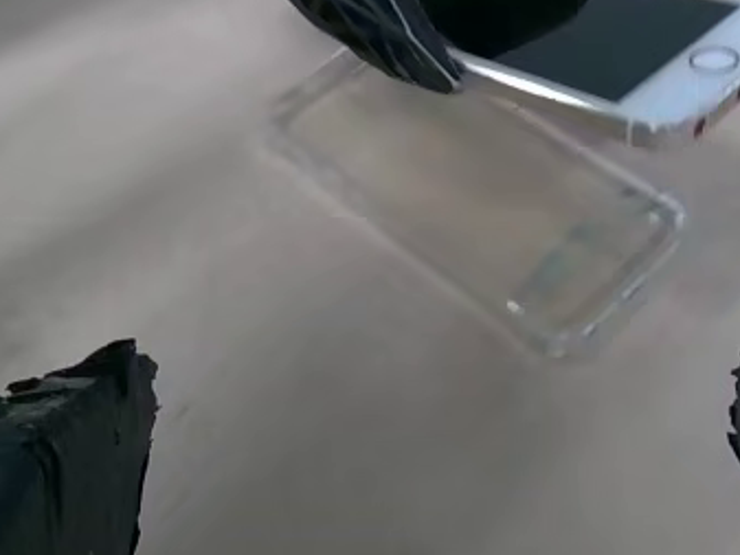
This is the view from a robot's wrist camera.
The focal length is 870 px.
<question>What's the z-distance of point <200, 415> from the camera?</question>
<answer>The depth is 21.4 centimetres.</answer>
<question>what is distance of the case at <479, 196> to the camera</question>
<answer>That's 24.7 centimetres.</answer>
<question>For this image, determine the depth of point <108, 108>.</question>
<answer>I'd estimate 27.6 centimetres.</answer>
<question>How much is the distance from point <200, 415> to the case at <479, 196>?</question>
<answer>I'd say 9.9 centimetres.</answer>
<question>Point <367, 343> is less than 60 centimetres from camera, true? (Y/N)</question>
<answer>Y</answer>
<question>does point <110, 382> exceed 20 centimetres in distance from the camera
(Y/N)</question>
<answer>N</answer>
